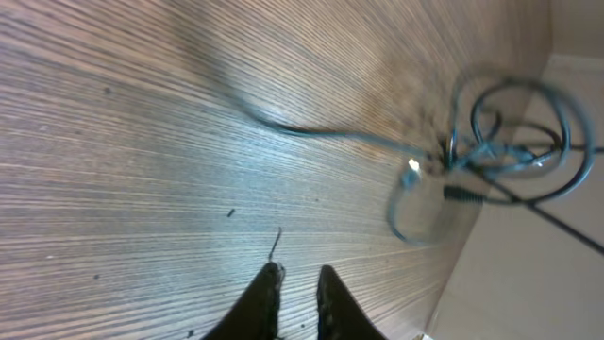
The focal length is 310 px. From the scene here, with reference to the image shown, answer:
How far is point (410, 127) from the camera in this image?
35.2cm

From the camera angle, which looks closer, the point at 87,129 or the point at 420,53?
the point at 87,129

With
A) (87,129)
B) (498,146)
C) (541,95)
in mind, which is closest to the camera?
(87,129)

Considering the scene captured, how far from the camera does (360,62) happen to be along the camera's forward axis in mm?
251

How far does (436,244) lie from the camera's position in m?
0.603

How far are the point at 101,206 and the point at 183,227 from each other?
0.049m

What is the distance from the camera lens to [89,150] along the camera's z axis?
14.0 cm

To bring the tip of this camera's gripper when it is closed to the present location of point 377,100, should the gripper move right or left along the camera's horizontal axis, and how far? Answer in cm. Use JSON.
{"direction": "right", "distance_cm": 7.2}

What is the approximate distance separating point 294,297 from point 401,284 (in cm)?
30.3

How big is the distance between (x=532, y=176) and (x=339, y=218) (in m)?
0.651

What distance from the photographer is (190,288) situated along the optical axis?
20.9cm

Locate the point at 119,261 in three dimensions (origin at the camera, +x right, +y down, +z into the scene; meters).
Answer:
(-0.101, 0.050, 0.168)

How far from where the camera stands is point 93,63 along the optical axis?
0.130 meters

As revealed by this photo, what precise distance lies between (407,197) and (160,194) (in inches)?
13.05

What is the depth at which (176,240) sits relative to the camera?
189mm

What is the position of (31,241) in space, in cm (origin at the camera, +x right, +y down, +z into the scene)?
(-12.2, 3.2, 13.6)

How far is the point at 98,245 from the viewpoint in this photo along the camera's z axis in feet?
0.515

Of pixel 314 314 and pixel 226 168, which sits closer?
pixel 226 168

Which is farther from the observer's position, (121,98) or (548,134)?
(548,134)

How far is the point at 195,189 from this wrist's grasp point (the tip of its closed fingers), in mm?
113

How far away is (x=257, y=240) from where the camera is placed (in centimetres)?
23.9

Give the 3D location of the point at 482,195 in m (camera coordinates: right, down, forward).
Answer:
(0.440, 0.061, 0.743)

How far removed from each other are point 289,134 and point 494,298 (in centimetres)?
77.3

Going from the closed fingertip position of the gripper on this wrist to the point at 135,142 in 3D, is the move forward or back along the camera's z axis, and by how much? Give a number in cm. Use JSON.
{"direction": "forward", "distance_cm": 5.7}

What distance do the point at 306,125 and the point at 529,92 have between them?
723 mm

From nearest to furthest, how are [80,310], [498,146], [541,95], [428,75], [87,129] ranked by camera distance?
1. [87,129]
2. [80,310]
3. [428,75]
4. [498,146]
5. [541,95]

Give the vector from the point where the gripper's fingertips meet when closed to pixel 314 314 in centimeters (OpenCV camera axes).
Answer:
(1.5, 13.0, 25.4)
